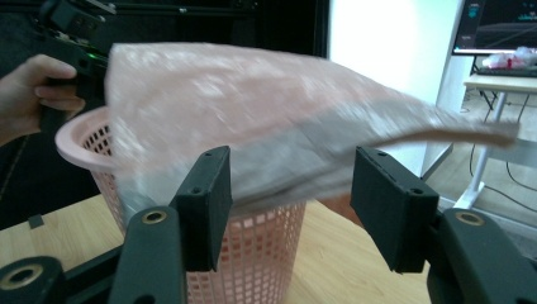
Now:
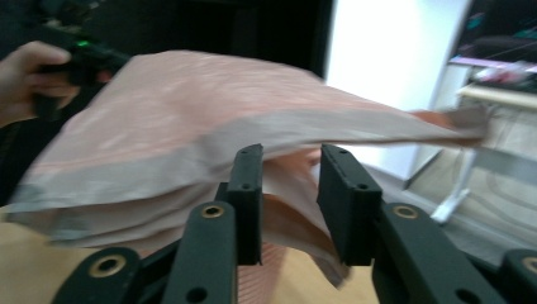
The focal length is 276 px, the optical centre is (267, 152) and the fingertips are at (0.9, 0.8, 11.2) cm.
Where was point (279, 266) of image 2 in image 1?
[292, 266]
